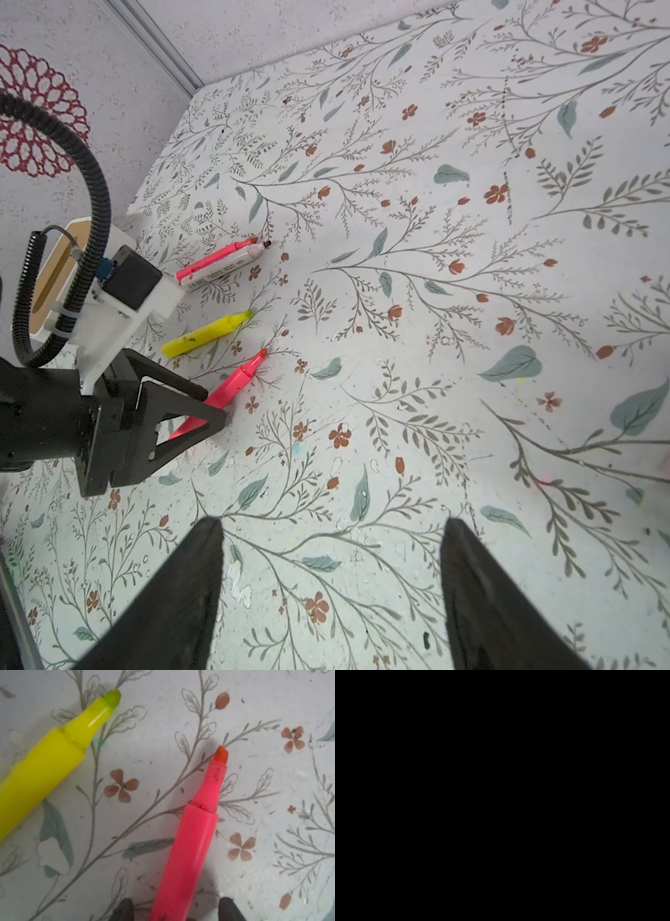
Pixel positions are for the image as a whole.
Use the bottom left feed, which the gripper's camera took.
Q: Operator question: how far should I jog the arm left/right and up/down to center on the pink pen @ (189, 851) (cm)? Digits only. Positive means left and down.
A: +0, -3
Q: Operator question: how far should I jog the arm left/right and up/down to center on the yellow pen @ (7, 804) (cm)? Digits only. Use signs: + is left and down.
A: +6, -5
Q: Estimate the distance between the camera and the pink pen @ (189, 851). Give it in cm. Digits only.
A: 8
